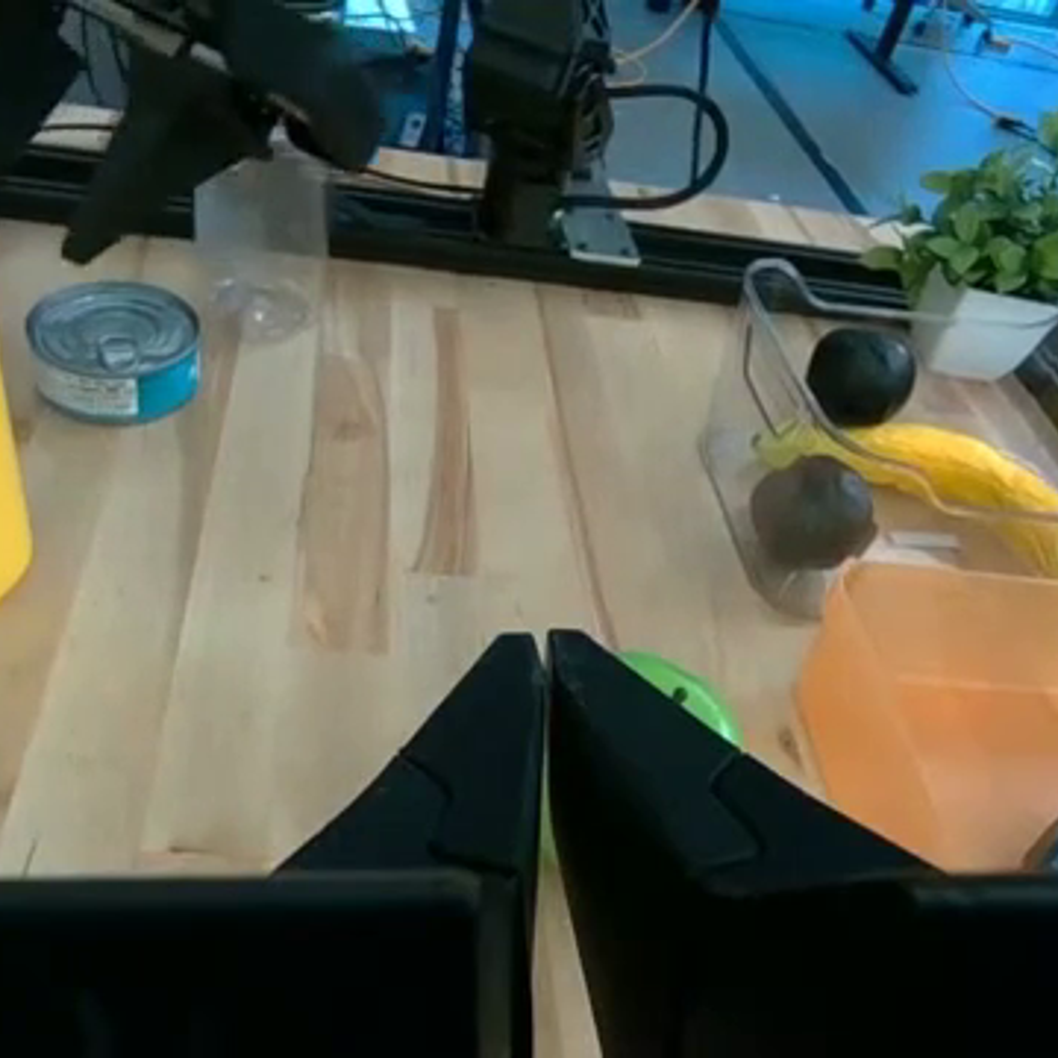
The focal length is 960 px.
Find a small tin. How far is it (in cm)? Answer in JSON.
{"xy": [110, 327], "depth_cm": 48.8}
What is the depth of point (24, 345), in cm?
51.7
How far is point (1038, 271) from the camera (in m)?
0.574
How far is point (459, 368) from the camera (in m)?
0.571
